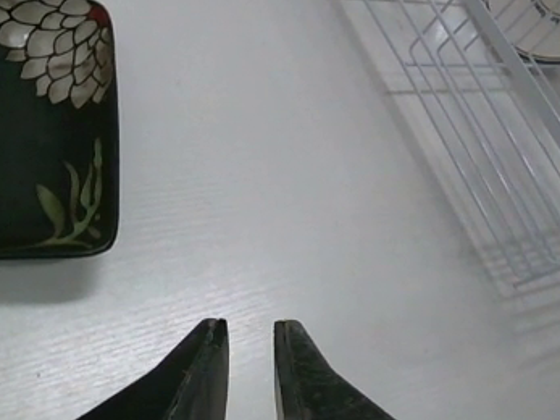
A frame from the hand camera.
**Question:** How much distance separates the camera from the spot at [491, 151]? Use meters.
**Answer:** approx. 0.540m

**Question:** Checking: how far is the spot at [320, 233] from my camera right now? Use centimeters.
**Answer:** approx. 41.3cm

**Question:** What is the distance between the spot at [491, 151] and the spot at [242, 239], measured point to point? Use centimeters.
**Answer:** approx. 26.3cm

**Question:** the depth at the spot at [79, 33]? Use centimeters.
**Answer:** approx. 39.3cm

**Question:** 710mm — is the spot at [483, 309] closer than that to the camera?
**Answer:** yes

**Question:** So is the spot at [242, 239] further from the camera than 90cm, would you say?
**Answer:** no

